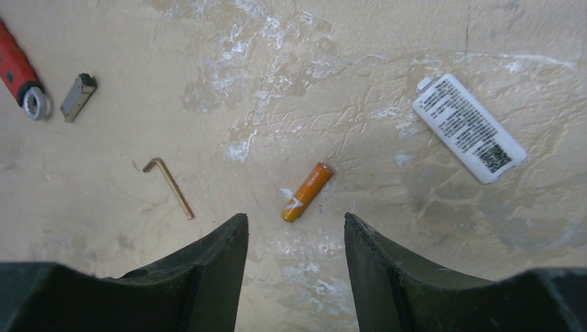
the orange battery along-axis offset from fingertips: 40 mm
the orange battery lateral offset from jaws: right by 15 mm
